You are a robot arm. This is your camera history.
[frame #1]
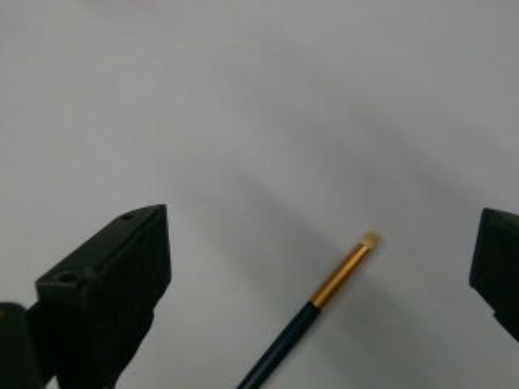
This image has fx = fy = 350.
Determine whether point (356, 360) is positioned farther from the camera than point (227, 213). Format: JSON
{"result": false}

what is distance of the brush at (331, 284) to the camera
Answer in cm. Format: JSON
{"result_cm": 16.3}

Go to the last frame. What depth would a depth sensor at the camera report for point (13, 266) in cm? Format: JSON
{"result_cm": 19.1}

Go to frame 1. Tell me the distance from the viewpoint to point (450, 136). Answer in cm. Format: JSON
{"result_cm": 17.6}

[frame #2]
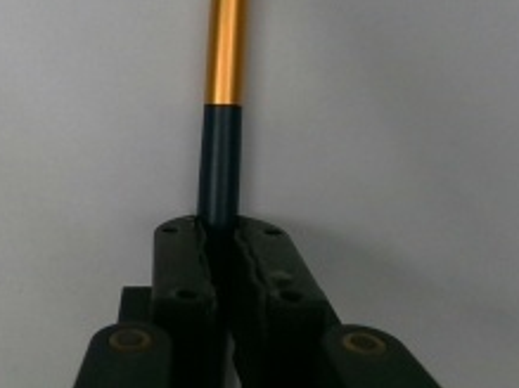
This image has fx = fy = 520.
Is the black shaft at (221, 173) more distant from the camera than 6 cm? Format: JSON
{"result": true}

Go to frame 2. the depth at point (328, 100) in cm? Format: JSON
{"result_cm": 10.9}

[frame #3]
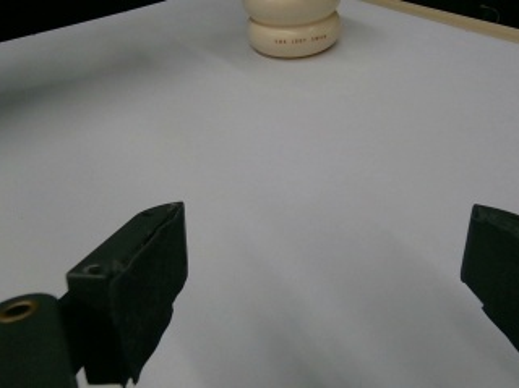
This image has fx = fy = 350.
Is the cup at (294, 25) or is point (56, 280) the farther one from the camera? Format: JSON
{"result": "cup at (294, 25)"}

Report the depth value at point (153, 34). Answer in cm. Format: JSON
{"result_cm": 46.4}

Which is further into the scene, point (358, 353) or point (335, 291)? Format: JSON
{"result": "point (335, 291)"}

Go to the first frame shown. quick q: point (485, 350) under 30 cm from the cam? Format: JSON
{"result": true}

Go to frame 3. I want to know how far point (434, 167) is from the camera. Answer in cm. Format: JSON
{"result_cm": 22.5}

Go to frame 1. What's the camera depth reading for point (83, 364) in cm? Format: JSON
{"result_cm": 6.5}

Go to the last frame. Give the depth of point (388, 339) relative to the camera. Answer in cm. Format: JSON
{"result_cm": 15.2}

